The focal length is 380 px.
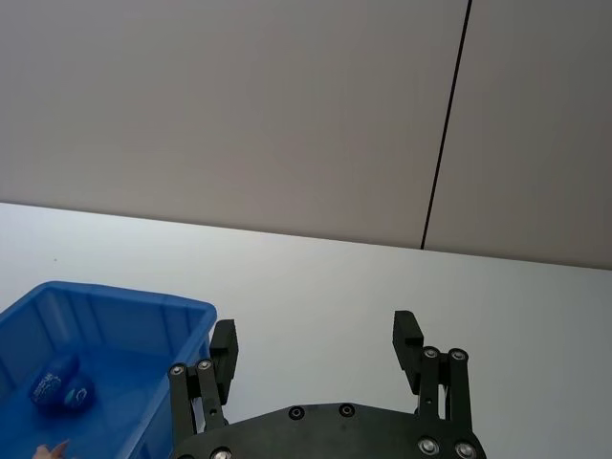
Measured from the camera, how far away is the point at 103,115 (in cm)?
56.4

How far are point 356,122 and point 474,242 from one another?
248mm

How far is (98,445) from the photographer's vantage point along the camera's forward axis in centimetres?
29.2

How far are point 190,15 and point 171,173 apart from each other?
0.745 ft

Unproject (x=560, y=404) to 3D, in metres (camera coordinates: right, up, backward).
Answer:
(0.234, -0.159, -0.341)

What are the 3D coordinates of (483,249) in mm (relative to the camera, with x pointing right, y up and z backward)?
(264, -28, -554)

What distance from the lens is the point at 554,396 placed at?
0.348 meters

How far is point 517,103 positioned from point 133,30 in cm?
50.1

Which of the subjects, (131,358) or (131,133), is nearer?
(131,358)

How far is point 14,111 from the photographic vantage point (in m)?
0.583

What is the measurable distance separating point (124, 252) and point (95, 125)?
0.207 metres

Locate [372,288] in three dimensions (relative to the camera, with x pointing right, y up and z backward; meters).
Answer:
(0.086, -0.074, -0.480)

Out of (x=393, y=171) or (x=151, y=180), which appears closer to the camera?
(x=393, y=171)

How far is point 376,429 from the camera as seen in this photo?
3.80 inches

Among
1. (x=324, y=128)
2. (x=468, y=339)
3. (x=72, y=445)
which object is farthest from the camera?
(x=324, y=128)

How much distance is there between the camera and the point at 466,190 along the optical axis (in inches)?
20.33

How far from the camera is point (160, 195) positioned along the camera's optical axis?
61.5cm

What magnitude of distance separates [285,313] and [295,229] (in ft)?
0.618

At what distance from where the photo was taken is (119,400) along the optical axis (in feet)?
1.072

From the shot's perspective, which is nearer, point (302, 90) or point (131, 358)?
point (131, 358)

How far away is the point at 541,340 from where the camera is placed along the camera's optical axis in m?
0.405

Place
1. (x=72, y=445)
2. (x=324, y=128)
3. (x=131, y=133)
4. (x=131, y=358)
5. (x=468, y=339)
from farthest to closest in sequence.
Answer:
1. (x=131, y=133)
2. (x=324, y=128)
3. (x=468, y=339)
4. (x=131, y=358)
5. (x=72, y=445)

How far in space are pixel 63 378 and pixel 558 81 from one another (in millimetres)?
584
